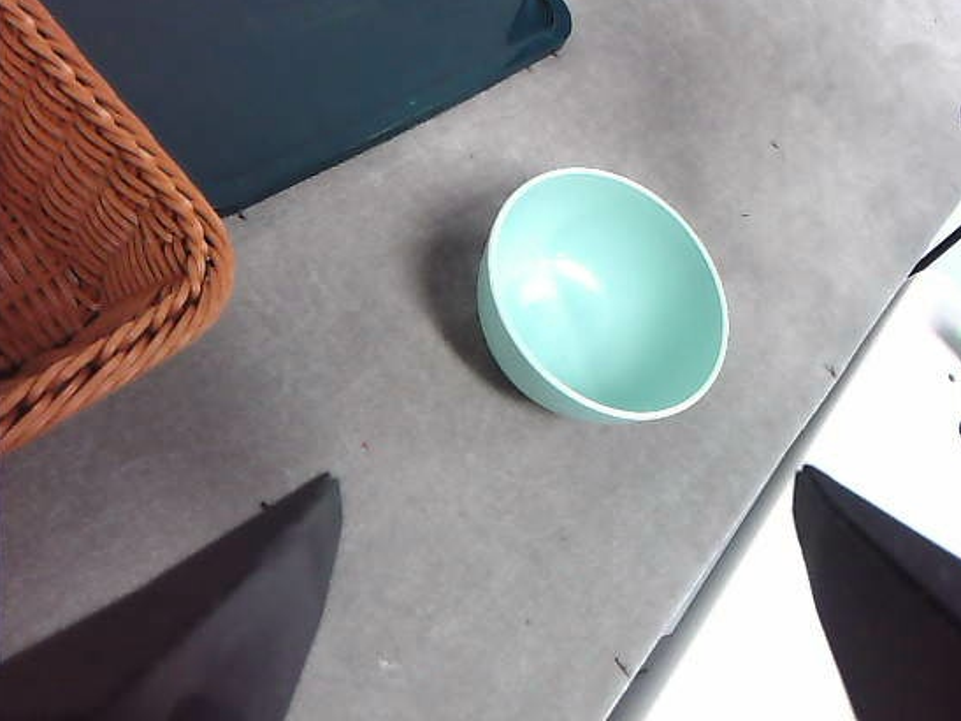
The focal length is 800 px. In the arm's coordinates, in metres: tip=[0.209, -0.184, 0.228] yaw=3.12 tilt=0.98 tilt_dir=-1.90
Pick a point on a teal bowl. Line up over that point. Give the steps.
Teal bowl: at (601, 294)
Spot straight below the gripper: (335, 665)
Offset right in the image: about 0.106 m
Offset up in the image: about 0.176 m
Image right, in the arm's axes = (cos(yaw), sin(yaw)) = (cos(3.12), sin(3.12)) = (-1.000, 0.022)
Image up, in the arm's axes = (-sin(yaw), cos(yaw)) = (-0.022, -1.000)
Move = offset right * image right + offset up * image up = 0.106 * (-1.000, 0.022) + 0.176 * (-0.022, -1.000) = (-0.110, -0.174) m
Target = tip + move = (0.209, -0.184) + (-0.110, -0.174) = (0.099, -0.358) m
Length of the move = sqrt((-0.110)^2 + (-0.174)^2) = 0.206 m
Lined up before moving (within 0.02 m)? 0.206 >= 0.02, so no
